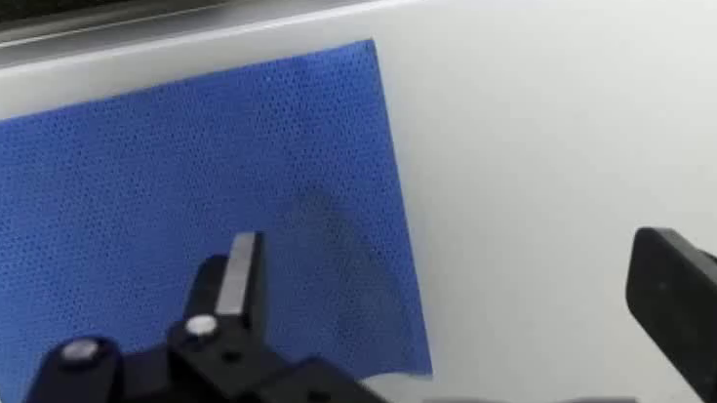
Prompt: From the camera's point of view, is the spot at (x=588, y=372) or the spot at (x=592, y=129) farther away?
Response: the spot at (x=588, y=372)

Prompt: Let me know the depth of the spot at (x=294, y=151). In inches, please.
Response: about 13.3 inches

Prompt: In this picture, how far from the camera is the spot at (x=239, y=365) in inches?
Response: about 4.1 inches

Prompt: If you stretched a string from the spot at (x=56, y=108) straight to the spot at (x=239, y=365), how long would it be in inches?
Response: about 10.2 inches

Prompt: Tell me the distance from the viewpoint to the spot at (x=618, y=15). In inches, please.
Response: about 13.2 inches

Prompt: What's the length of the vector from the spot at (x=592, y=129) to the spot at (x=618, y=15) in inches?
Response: about 2.3 inches

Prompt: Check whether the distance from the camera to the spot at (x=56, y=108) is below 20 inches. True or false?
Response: true

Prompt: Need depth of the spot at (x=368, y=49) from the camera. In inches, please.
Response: about 12.8 inches

